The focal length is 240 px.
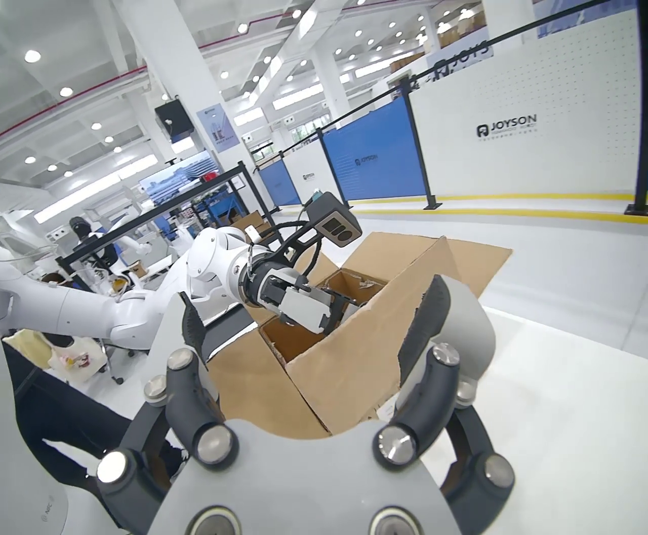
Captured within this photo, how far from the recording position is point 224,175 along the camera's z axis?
1.005 meters

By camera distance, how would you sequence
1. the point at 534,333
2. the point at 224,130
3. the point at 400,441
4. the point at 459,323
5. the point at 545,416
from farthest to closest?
the point at 224,130, the point at 534,333, the point at 545,416, the point at 459,323, the point at 400,441

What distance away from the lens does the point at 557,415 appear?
308 millimetres

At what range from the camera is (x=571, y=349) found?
14.29 inches

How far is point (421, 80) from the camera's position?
2.196 meters

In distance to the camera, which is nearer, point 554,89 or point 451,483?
point 451,483

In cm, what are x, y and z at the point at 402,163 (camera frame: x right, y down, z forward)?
(84.2, -103.7, 251.7)

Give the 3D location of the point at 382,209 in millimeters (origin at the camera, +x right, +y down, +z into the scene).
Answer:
(730, -643, 2940)

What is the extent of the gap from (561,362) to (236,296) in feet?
1.607

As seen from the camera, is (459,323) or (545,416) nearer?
(459,323)

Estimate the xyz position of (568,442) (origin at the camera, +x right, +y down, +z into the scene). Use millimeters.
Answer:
(309, 223, 278)

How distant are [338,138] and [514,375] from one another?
10.182 feet

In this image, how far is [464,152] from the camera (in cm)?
199.1

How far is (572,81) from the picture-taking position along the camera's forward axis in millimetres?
1232

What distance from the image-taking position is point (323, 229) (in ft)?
0.917

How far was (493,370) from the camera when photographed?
39.5cm

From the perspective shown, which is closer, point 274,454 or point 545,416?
point 274,454

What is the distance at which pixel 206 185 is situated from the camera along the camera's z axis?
3.235 feet

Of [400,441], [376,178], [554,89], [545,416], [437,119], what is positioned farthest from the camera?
[376,178]

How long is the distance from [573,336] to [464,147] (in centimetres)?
207.5

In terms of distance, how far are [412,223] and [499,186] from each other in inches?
29.44

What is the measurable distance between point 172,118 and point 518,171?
4.500 m

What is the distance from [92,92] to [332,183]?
15.974 feet
